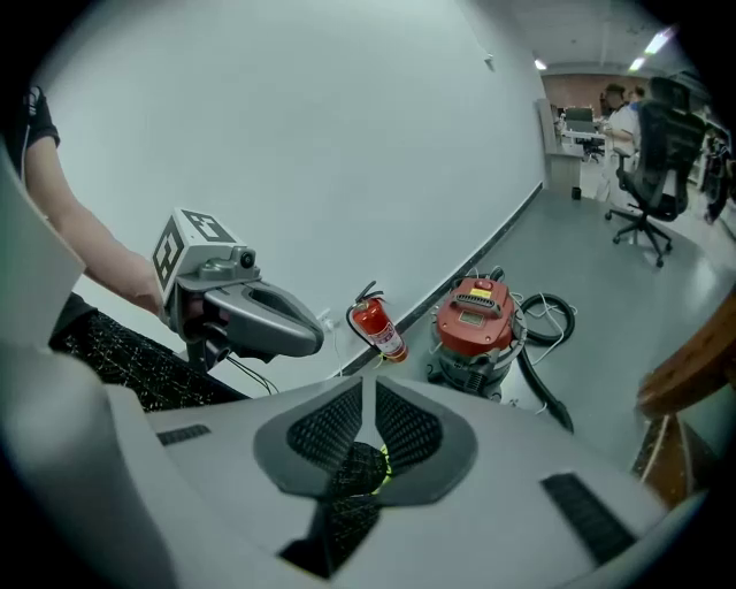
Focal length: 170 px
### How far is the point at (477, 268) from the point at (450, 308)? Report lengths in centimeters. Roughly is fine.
81cm

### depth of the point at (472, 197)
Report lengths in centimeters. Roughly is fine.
83cm

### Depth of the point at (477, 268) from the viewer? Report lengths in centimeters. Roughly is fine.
106cm

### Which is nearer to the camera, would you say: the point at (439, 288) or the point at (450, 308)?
the point at (450, 308)

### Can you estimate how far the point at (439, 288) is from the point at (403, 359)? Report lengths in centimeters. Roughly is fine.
47cm

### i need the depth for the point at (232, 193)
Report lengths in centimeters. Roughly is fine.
39cm

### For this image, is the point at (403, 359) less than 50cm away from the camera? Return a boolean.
false

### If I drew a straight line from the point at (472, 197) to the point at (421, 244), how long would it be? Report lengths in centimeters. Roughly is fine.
46cm

